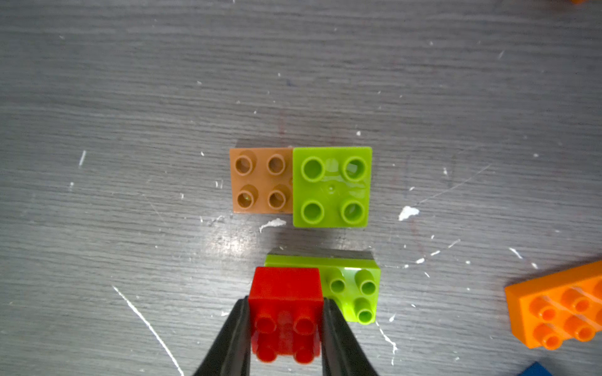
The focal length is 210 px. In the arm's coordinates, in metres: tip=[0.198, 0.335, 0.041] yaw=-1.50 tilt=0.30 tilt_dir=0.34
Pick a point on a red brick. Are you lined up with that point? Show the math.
Red brick: pixel (284, 283)
Going straight down, the gripper lands at: (294, 309)
Error right in the image ≈ -0.005 m
Error up in the image ≈ 0.011 m
Image right, in the arm's axes = (cos(yaw), sin(yaw)) = (cos(-1.50), sin(-1.50)) = (0.071, -0.997)
Image up, in the arm's axes = (-sin(yaw), cos(yaw)) = (0.997, 0.071)
Move = error right × image right + error up × image up = -0.005 × (0.071, -0.997) + 0.011 × (0.997, 0.071) = (0.011, 0.006) m
Goal = tip + move = (0.198, 0.335) + (0.011, 0.006) = (0.209, 0.341) m
Distance to move = √(0.011² + 0.006²) = 0.013 m
Lined up (within 0.02 m)? 0.013 < 0.02, so yes
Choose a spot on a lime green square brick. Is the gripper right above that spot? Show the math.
Lime green square brick: pixel (332, 185)
Going straight down, the gripper lands at: (294, 309)
Error right in the image ≈ 0.015 m
Error up in the image ≈ 0.053 m
Image right, in the arm's axes = (cos(yaw), sin(yaw)) = (cos(-1.50), sin(-1.50)) = (0.071, -0.997)
Image up, in the arm's axes = (-sin(yaw), cos(yaw)) = (0.997, 0.071)
Move = error right × image right + error up × image up = 0.015 × (0.071, -0.997) + 0.053 × (0.997, 0.071) = (0.054, -0.011) m
Goal = tip + move = (0.198, 0.335) + (0.054, -0.011) = (0.252, 0.324) m
Distance to move = √(0.054² + (-0.011)²) = 0.055 m
Lined up (within 0.02 m)? 0.055 ≥ 0.02, so no
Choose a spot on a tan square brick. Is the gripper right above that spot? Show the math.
Tan square brick: pixel (260, 180)
Going straight down, the gripper lands at: (294, 309)
Error right in the image ≈ -0.019 m
Error up in the image ≈ 0.052 m
Image right, in the arm's axes = (cos(yaw), sin(yaw)) = (cos(-1.50), sin(-1.50)) = (0.071, -0.997)
Image up, in the arm's axes = (-sin(yaw), cos(yaw)) = (0.997, 0.071)
Move = error right × image right + error up × image up = -0.019 × (0.071, -0.997) + 0.052 × (0.997, 0.071) = (0.050, 0.023) m
Goal = tip + move = (0.198, 0.335) + (0.050, 0.023) = (0.248, 0.358) m
Distance to move = √(0.050² + 0.023²) = 0.055 m
Lined up (within 0.02 m)? 0.055 ≥ 0.02, so no
